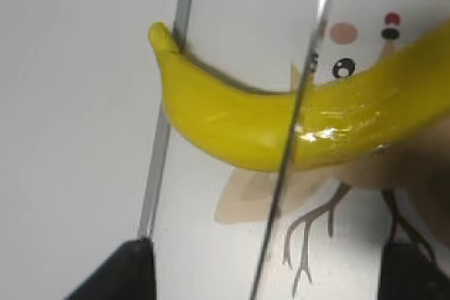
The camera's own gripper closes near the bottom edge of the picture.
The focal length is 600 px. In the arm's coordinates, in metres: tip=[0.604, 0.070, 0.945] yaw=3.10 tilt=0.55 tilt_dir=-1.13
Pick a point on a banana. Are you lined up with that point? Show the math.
Banana: pixel (356, 115)
Going straight down, the gripper lands at: (357, 240)
Error right in the image: about 0.004 m
Error up in the image: about 0.052 m
Image right, in the arm's axes = (cos(yaw), sin(yaw)) = (cos(3.10), sin(3.10)) = (-0.999, 0.042)
Image up, in the arm's axes = (-sin(yaw), cos(yaw)) = (-0.042, -0.999)
Move = error right * image right + error up * image up = 0.004 * (-0.999, 0.042) + 0.052 * (-0.042, -0.999) = (-0.006, -0.052) m
Target = tip + move = (0.604, 0.070) + (-0.006, -0.052) = (0.598, 0.018) m
Length of the move = sqrt((-0.006)^2 + (-0.052)^2) = 0.052 m
Lined up (within 0.02 m)? 0.052 >= 0.02, so no
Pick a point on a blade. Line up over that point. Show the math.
Blade: pixel (315, 31)
Going straight down, the gripper lands at: (357, 240)
Error right in the image: about -0.018 m
Error up in the image: about 0.097 m
Image right, in the arm's axes = (cos(yaw), sin(yaw)) = (cos(3.10), sin(3.10)) = (-0.999, 0.042)
Image up, in the arm's axes = (-sin(yaw), cos(yaw)) = (-0.042, -0.999)
Move = error right * image right + error up * image up = -0.018 * (-0.999, 0.042) + 0.097 * (-0.042, -0.999) = (0.014, -0.098) m
Target = tip + move = (0.604, 0.070) + (0.014, -0.098) = (0.618, -0.028) m
Length of the move = sqrt(0.014^2 + (-0.098)^2) = 0.099 m
Lined up before moving (within 0.02 m)? 0.099 >= 0.02, so no
